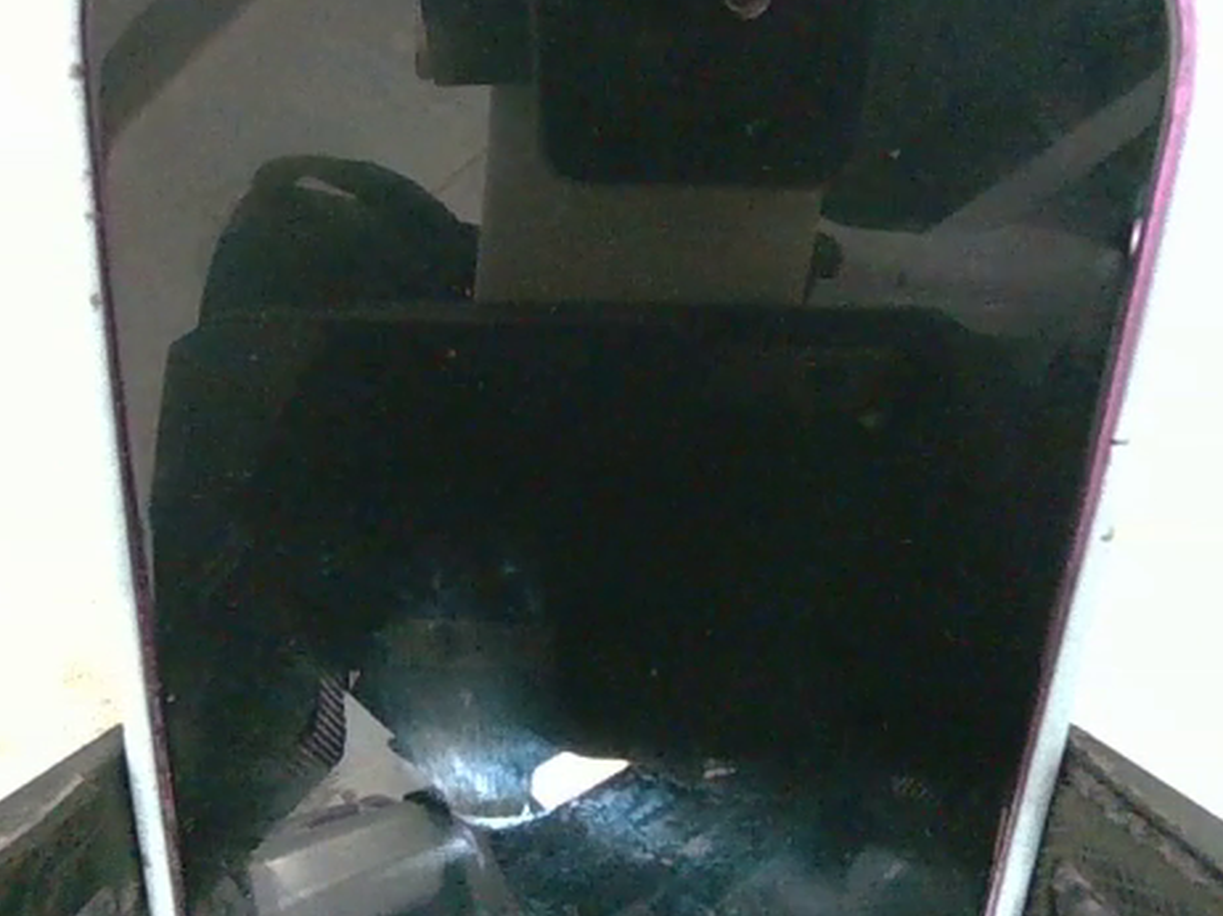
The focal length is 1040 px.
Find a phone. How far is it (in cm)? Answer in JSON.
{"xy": [628, 239], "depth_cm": 7.8}
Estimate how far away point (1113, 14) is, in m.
0.072
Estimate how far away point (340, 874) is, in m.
0.089
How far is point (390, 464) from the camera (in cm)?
8.3
